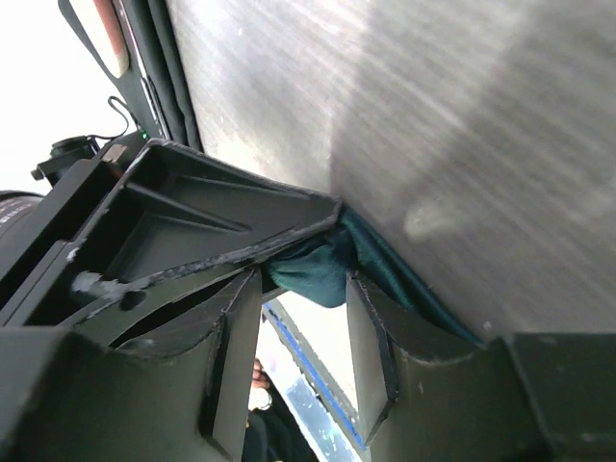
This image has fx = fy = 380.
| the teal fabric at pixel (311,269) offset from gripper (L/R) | 0.4 centimetres to the right. |
